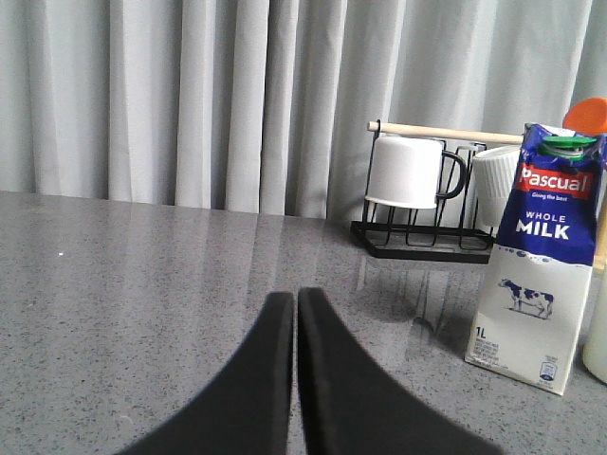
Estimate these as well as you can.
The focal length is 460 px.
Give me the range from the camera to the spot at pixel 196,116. 75.0 centimetres
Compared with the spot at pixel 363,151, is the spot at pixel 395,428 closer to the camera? yes
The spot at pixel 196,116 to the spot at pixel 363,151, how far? 28.5 centimetres
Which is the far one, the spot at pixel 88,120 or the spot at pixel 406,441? the spot at pixel 88,120
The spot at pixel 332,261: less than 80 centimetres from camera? yes
